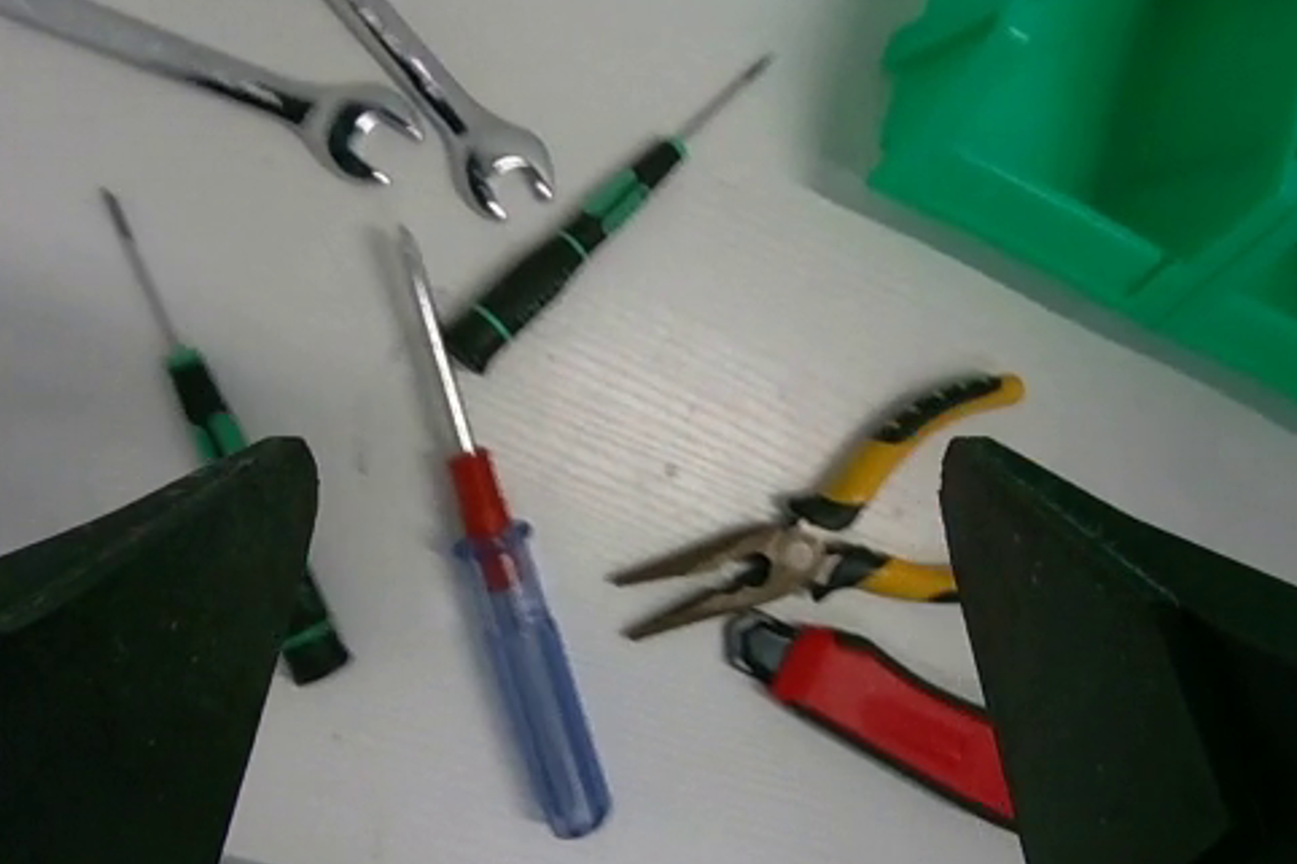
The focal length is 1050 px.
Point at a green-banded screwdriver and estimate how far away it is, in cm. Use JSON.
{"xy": [316, 652], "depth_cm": 28.5}
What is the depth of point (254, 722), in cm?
12.9
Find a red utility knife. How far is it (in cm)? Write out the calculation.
Position in the image: (830, 676)
Opposite edges: (858, 746), (903, 666)
Apparent size = √((903 − 858)² + (746 − 666)²) = 92 px
Real size ≈ 2.9 cm
Distance = focal length × real size / apparent size = 1050 × 2.9 / 92 = 33.1 cm
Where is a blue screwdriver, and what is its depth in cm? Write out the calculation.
Position in the image: (531, 666)
Opposite edges: (399, 231), (581, 836)
Apparent size = √((581 − 399)² + (836 − 231)²) = 632 px
Real size ≈ 18.7 cm
Distance = focal length × real size / apparent size = 1050 × 18.7 / 632 = 31.1 cm
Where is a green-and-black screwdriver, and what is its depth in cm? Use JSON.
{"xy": [531, 286], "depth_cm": 30.9}
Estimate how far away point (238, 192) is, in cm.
29.5
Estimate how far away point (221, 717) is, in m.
0.12
